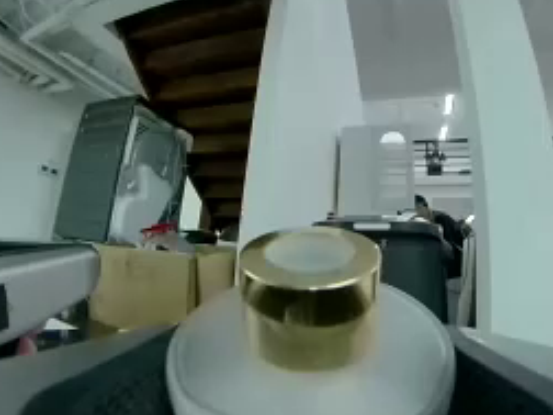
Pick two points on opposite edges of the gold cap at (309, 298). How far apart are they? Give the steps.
Real size ≈ 2.5 cm
Edge pixels: (242, 298), (374, 298)
Size in pixels = 374 − 242 = 132 px
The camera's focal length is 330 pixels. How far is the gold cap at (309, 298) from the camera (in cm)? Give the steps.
Distance from the camera = focal length × real size ÷ size in pixels = 330 × 2.5 ÷ 132 = 6.2 cm
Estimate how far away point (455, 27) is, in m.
1.186
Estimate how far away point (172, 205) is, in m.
1.951
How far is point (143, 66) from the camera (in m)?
2.362
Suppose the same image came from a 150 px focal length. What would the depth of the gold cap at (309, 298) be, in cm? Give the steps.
Distance from the camera = focal length × real size ÷ size in pixels = 150 × 2.5 ÷ 132 = 2.8 cm
